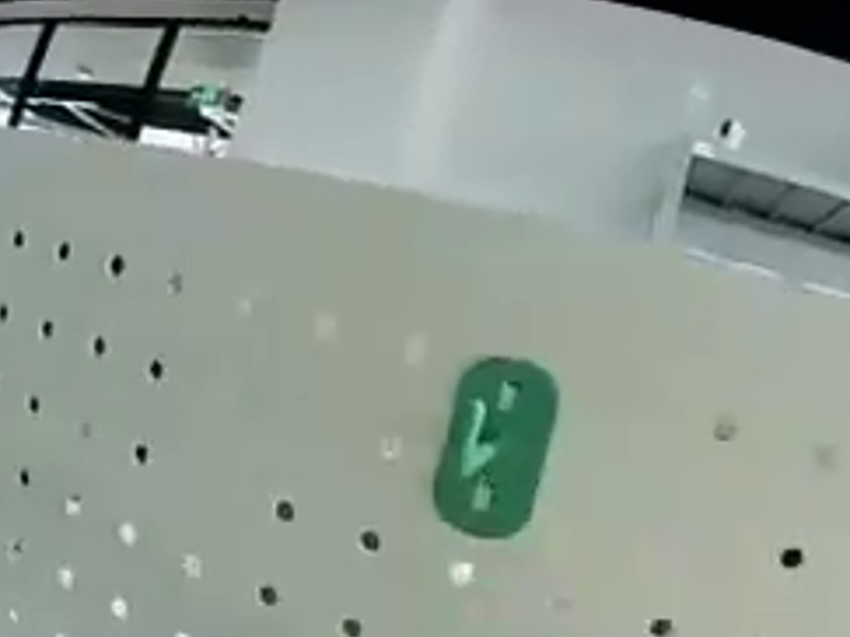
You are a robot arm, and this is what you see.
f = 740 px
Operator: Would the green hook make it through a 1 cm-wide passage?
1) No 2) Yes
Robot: 1) No
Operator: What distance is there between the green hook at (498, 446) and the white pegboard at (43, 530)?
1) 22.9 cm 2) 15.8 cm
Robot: 2) 15.8 cm
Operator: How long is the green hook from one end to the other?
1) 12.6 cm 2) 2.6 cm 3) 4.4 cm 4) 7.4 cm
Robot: 3) 4.4 cm
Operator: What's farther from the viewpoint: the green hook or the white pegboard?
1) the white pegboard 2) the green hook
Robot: 1) the white pegboard
